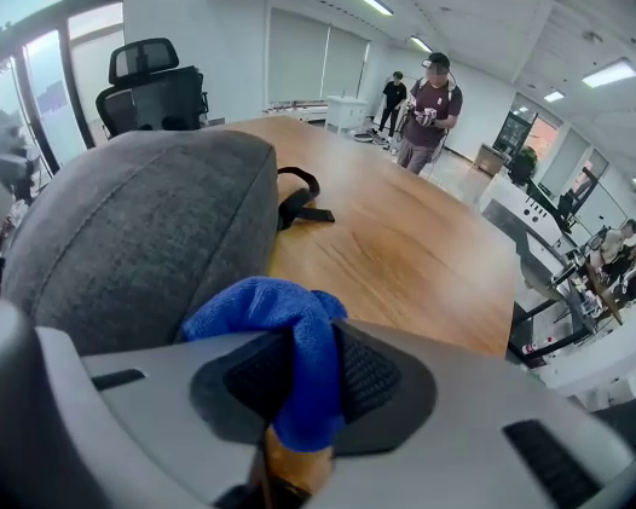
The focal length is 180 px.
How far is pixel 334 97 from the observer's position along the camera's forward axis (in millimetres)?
3265

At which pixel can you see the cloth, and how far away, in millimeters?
(269, 317), 99 millimeters

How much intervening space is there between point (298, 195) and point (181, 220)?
215mm

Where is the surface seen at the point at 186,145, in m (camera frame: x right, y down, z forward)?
(-0.109, -0.087, 0.114)

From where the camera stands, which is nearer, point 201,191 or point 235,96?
point 201,191

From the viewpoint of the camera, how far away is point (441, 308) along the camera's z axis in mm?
222

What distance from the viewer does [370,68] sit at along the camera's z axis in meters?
3.654

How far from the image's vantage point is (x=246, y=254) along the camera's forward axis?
127mm

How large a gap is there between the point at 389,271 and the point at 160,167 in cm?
27.7

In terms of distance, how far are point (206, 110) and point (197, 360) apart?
328.9 cm

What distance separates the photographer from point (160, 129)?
616 millimetres

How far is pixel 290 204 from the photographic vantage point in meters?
0.273

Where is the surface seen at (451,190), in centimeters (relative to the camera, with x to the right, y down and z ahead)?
(254.6, -114.1, 289.0)

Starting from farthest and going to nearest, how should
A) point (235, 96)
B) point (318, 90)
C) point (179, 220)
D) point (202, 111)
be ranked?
point (318, 90), point (235, 96), point (202, 111), point (179, 220)

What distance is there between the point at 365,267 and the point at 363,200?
160mm

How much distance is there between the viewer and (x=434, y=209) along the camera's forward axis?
36.2 cm

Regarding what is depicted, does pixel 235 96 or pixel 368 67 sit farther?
pixel 368 67

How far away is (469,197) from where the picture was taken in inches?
112.11
